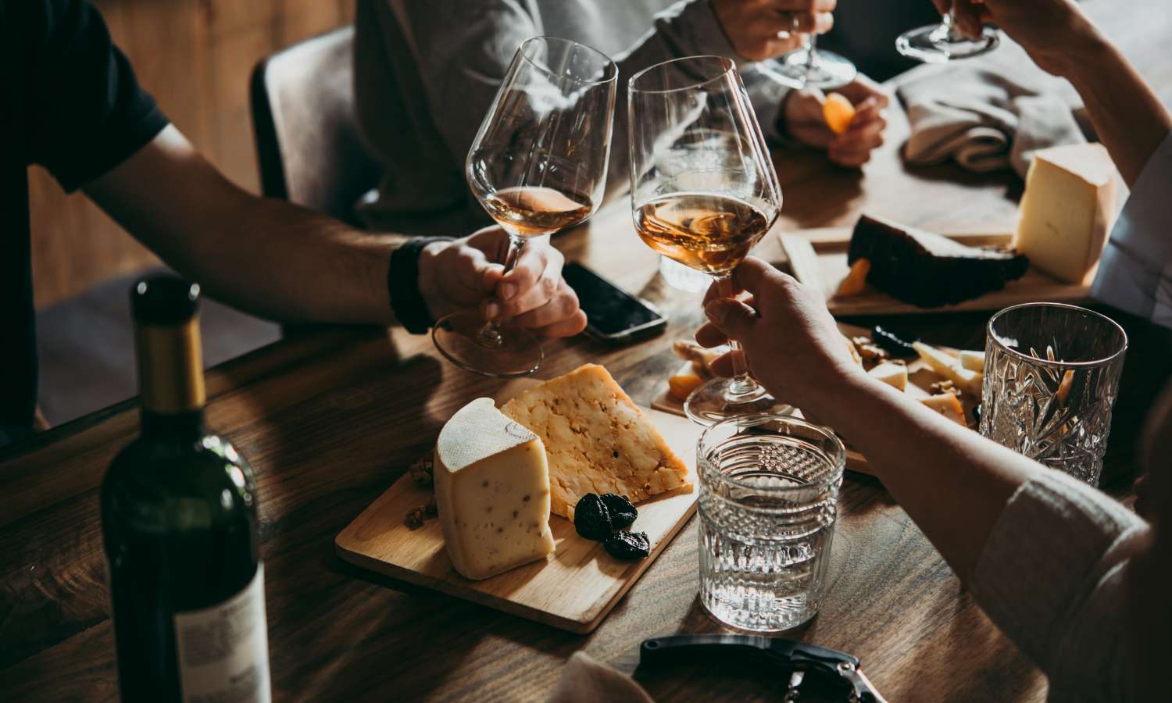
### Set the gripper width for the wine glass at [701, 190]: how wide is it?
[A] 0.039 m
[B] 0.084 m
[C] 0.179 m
B

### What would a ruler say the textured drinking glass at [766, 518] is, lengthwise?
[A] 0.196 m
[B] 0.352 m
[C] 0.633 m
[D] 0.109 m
D

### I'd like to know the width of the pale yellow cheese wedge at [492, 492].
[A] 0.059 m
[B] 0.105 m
A

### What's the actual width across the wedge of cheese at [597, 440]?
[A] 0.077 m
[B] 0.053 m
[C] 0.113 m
A

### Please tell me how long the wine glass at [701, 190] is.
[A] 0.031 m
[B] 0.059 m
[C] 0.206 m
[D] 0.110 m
C

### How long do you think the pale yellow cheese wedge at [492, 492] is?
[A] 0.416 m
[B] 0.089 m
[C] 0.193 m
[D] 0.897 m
B

